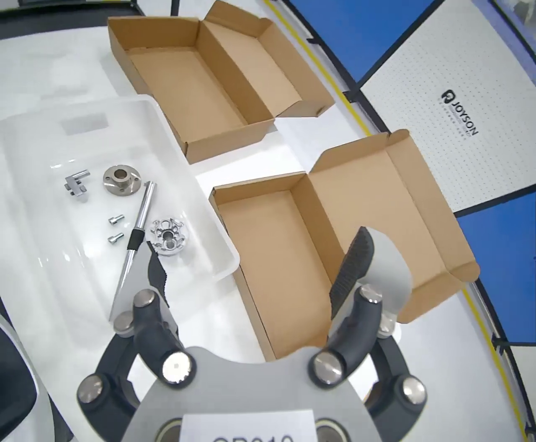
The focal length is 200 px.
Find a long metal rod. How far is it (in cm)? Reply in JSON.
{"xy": [139, 217], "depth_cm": 32.7}
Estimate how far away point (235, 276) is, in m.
0.347
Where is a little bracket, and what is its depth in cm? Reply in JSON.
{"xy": [76, 184], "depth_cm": 29.8}
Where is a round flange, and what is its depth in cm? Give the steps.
Position in the image: (121, 179)
Endpoints: (122, 164), (122, 196)
Size in the image = 196 - 164 = 32 px
Actual size ≈ 5.6 cm
Distance from the camera = focal length * actual size / size in the image = 200 * 5.6 / 32 = 35.0 cm
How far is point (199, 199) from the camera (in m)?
0.300
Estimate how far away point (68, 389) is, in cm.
23.1
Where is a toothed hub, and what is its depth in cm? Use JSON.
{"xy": [169, 236], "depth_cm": 33.4}
